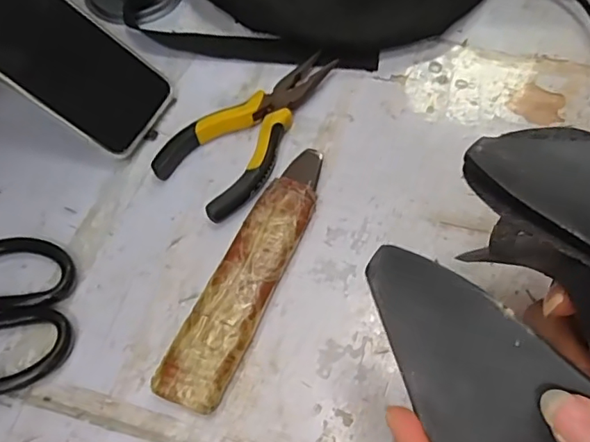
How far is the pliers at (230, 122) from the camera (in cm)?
37.9
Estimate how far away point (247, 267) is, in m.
0.327
